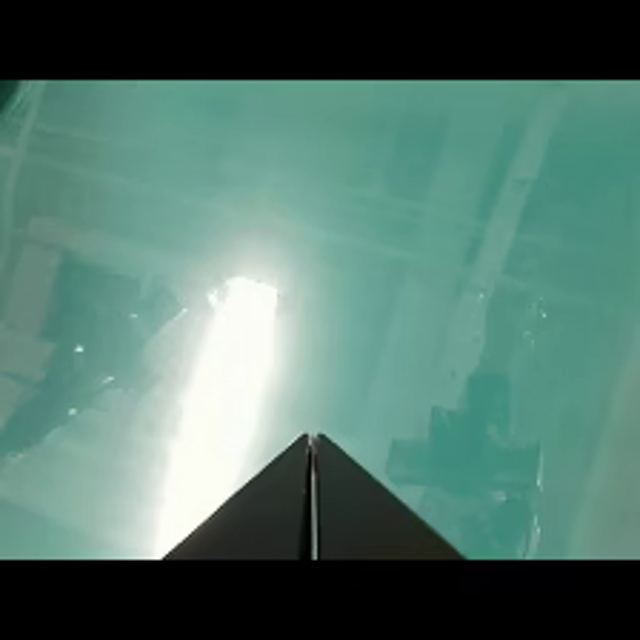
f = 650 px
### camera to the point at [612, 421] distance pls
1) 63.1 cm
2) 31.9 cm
2) 31.9 cm

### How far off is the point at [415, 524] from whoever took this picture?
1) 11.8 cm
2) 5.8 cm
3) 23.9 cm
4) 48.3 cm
1) 11.8 cm

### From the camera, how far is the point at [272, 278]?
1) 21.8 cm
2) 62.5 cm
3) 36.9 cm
3) 36.9 cm

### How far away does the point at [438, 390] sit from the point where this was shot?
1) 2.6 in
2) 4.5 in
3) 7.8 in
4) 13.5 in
4) 13.5 in

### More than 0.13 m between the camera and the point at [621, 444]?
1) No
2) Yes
2) Yes

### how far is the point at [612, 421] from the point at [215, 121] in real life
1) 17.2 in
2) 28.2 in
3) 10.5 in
3) 10.5 in

